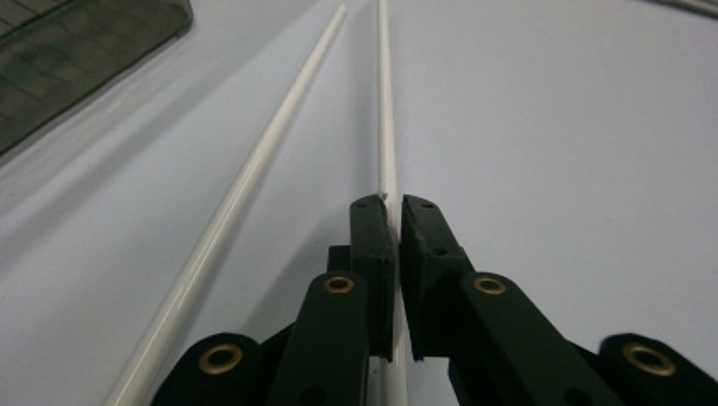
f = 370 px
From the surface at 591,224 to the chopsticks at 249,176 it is 12.8 cm.
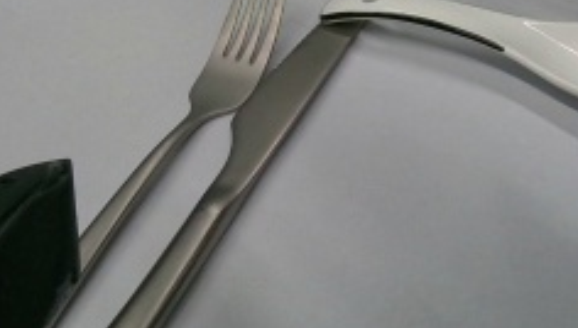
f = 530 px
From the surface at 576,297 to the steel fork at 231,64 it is 12.9 cm.
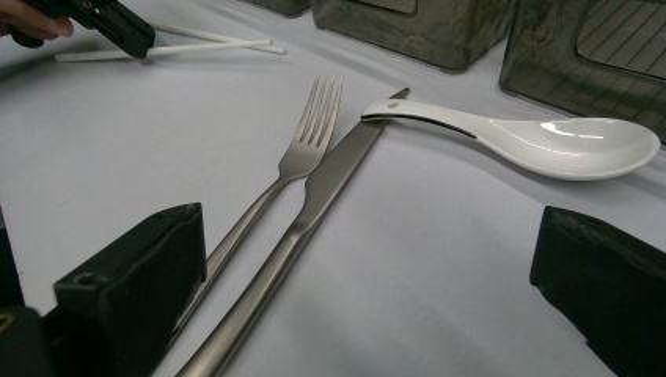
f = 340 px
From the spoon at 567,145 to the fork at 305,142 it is 13.2 cm.
